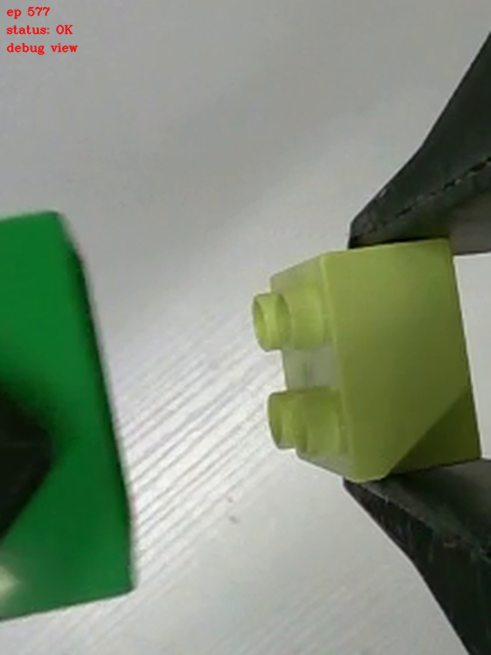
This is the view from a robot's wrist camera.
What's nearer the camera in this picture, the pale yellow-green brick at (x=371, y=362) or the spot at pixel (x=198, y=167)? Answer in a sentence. The pale yellow-green brick at (x=371, y=362) is closer.
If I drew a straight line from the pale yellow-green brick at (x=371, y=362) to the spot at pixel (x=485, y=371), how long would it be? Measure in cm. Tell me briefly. Close to 21.2 centimeters.
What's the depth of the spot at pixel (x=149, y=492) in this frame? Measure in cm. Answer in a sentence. It's about 34.5 centimeters away.
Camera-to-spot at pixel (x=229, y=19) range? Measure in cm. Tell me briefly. Roughly 37.5 centimeters from the viewpoint.
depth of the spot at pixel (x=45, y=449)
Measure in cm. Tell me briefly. 6.9 centimeters.
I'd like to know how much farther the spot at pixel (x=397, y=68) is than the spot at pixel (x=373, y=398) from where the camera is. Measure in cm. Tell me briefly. About 23.0 centimeters.
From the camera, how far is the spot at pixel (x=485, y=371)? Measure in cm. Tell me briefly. Roughly 31.9 centimeters from the viewpoint.
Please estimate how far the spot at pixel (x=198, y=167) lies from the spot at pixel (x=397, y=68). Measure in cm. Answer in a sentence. My estimate is 8.8 centimeters.
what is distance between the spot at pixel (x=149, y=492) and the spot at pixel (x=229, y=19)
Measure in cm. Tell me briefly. Estimated: 19.9 centimeters.
